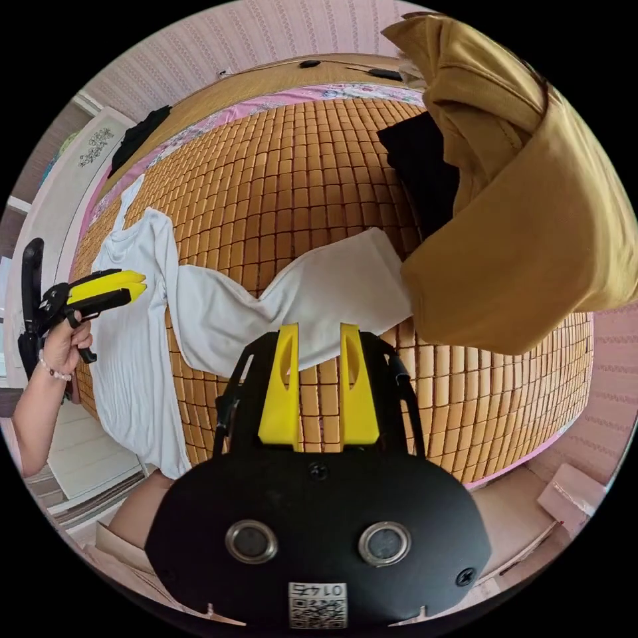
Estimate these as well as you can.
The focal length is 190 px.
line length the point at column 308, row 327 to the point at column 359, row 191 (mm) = 206
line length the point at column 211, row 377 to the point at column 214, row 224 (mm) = 239
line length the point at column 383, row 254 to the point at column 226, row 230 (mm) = 230
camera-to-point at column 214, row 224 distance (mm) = 250
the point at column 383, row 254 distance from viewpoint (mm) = 216
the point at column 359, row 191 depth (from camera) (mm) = 226
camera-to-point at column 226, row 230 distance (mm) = 246
